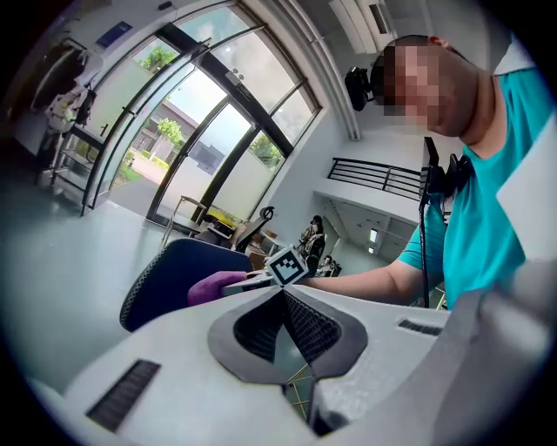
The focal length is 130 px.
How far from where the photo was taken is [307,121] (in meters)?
2.947

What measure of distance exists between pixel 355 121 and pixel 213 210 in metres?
4.369

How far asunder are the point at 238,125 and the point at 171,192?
163.3 centimetres

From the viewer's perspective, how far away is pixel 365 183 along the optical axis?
2.869 m

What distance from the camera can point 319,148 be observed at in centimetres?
309.6

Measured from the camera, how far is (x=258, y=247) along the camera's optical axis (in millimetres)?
2288

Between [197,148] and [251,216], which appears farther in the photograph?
[251,216]

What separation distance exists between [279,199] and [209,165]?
155.3cm

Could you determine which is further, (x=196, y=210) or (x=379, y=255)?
(x=379, y=255)

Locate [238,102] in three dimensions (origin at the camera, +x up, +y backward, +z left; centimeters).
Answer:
(206.6, -176.7, 72.1)

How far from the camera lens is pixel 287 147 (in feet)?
9.069

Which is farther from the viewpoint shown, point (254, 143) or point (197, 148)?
point (254, 143)

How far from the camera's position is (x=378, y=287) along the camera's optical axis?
0.252m

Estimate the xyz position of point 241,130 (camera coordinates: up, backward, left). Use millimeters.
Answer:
(1658, -2072, 693)

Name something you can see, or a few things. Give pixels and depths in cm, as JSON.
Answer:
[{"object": "cloth", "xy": [214, 285], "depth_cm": 25.0}]

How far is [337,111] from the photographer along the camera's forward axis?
2933 millimetres

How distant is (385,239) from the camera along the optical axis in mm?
3844

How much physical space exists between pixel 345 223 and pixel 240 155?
470.3cm
